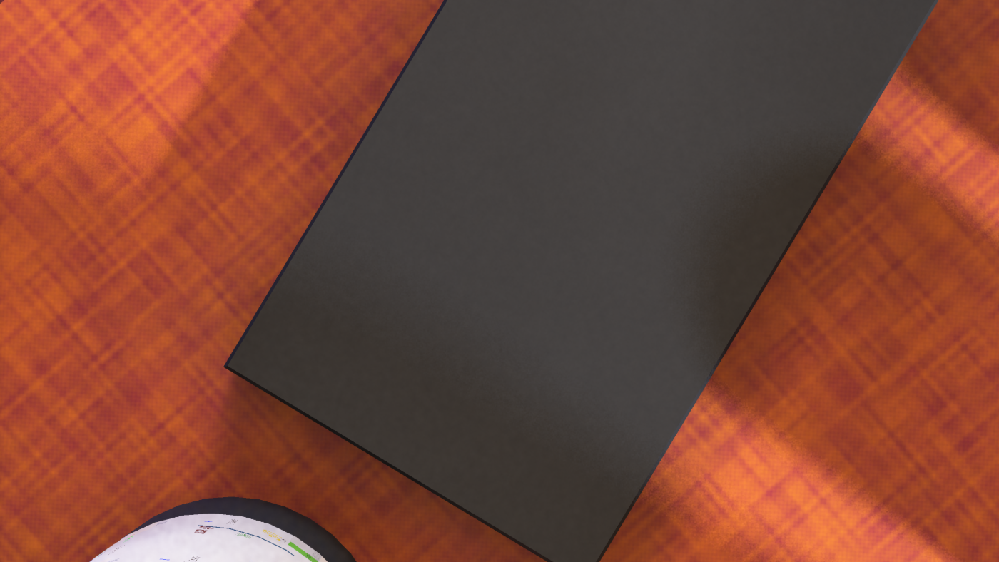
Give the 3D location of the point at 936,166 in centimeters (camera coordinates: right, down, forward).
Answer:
(10.6, -2.8, 59.6)

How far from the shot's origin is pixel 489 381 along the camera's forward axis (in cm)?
57.1

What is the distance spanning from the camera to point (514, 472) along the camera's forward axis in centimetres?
57.1

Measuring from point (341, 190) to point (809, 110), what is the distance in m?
0.110

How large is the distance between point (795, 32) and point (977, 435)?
110mm

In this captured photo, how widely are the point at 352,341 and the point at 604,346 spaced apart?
58 millimetres

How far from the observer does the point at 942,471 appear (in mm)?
597

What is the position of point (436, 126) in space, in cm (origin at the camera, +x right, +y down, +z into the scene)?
(-1.5, -3.6, 57.0)

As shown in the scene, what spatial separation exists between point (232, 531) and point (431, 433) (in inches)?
2.43

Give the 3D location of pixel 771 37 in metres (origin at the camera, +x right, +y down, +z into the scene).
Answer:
(0.063, -0.056, 0.570)

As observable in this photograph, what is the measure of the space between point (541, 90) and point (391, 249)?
5.1 centimetres

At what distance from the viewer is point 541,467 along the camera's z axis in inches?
22.48

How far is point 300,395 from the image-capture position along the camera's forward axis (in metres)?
0.571

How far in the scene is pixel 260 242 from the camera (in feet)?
1.959

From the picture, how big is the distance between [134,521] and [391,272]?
0.092 metres

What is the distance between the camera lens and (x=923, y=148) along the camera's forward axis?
0.596m

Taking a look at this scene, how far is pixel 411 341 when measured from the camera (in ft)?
1.873

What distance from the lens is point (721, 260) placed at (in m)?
0.570
